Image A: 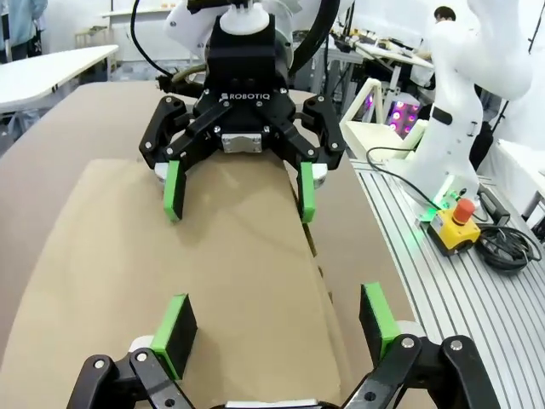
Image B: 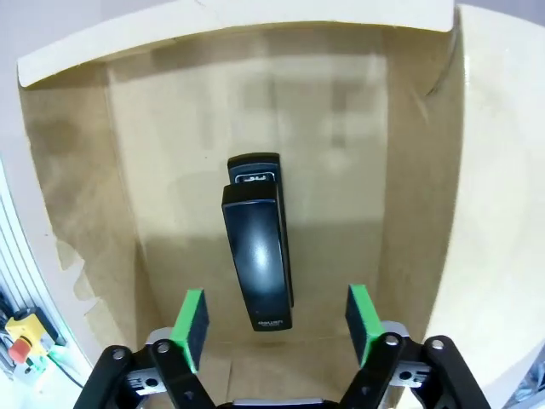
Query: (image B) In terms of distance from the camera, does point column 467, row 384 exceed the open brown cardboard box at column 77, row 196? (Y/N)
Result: N.
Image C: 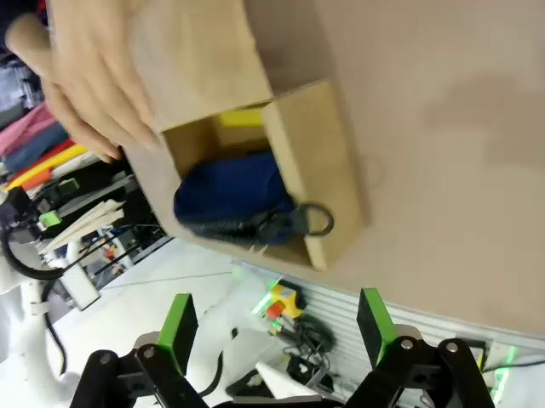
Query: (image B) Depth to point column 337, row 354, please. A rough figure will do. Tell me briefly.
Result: 23 cm.
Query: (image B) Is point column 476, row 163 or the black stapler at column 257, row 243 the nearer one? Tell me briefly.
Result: Point column 476, row 163, it seems.
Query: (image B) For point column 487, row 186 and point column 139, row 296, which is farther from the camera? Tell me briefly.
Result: Point column 139, row 296, I'd say.
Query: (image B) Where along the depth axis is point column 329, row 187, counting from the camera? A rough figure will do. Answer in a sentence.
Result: The camera is 20 cm from point column 329, row 187.
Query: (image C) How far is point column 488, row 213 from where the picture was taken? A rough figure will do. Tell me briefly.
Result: Roughly 24 cm from the viewpoint.
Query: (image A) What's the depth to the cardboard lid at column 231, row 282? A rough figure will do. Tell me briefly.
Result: About 17 cm.
